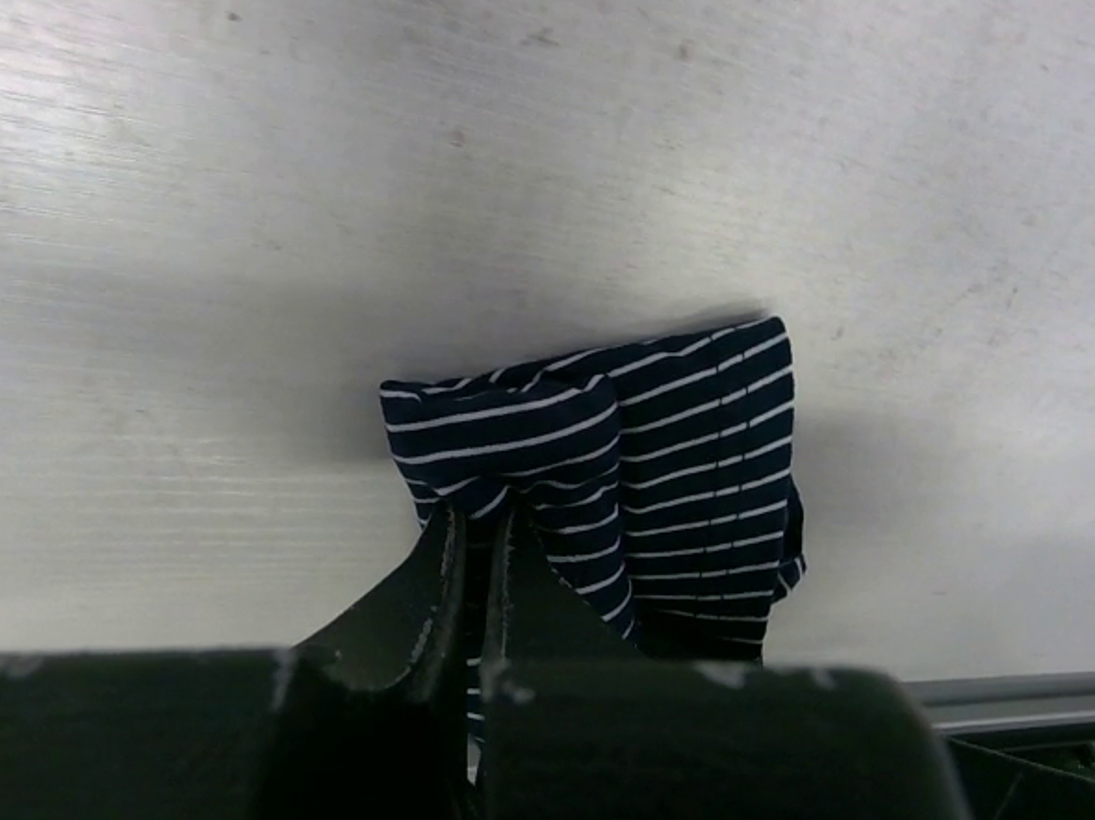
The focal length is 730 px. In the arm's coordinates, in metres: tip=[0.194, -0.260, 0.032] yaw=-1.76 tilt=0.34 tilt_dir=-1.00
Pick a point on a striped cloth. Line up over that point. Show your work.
Striped cloth: pixel (643, 453)
Where the gripper would land: (474, 450)
Gap right in the picture ≈ 0.035 m
Gap up in the picture ≈ 0.004 m
Picture right, in the arm's axes = (cos(yaw), sin(yaw)) = (cos(-1.76), sin(-1.76)) = (-0.188, -0.982)
Picture up, in the arm's axes = (-sin(yaw), cos(yaw)) = (0.982, -0.188)
Move = gap right · picture right + gap up · picture up = 0.035 · (-0.188, -0.982) + 0.004 · (0.982, -0.188) = (-0.003, -0.035) m
New position = tip + move = (0.194, -0.260) + (-0.003, -0.035) = (0.191, -0.295) m
Distance to move = √((-0.003)² + (-0.035)²) = 0.035 m
Lined up to begin with (within 0.02 m)? 0.035 ≥ 0.02, so no
